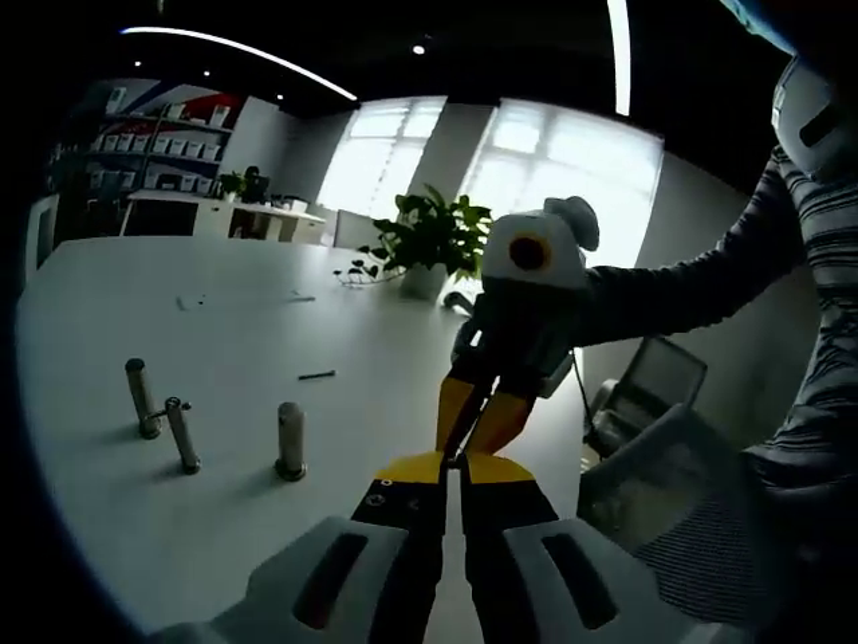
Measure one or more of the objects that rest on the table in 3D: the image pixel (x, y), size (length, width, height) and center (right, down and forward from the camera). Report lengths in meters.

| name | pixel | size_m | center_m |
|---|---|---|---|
| metal cylinder | [290, 466] | [0.023, 0.016, 0.066] | [-0.104, 0.091, 0.178] |

